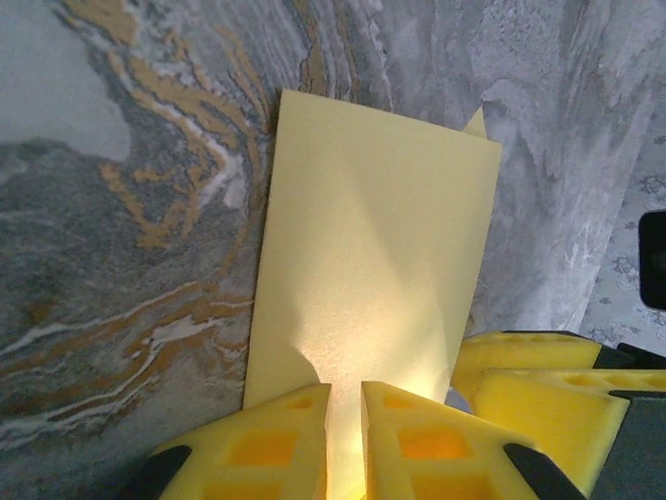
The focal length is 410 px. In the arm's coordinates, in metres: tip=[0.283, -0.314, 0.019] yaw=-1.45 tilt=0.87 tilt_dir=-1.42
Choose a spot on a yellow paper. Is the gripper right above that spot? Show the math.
Yellow paper: pixel (380, 203)
Spot straight below the gripper: (323, 391)
Error right in the image ~ 0.016 m
Error up in the image ~ 0.042 m
Image right, in the arm's axes = (cos(yaw), sin(yaw)) = (cos(-1.45), sin(-1.45)) = (0.121, -0.993)
Image up, in the arm's axes = (-sin(yaw), cos(yaw)) = (0.993, 0.121)
Move = error right * image right + error up * image up = 0.016 * (0.121, -0.993) + 0.042 * (0.993, 0.121) = (0.044, -0.011) m
Goal = tip + move = (0.283, -0.314) + (0.044, -0.011) = (0.327, -0.325) m
Length of the move = sqrt(0.044**2 + (-0.011)**2) = 0.045 m
Lined up (within 0.02 m)? 0.045 >= 0.02, so no
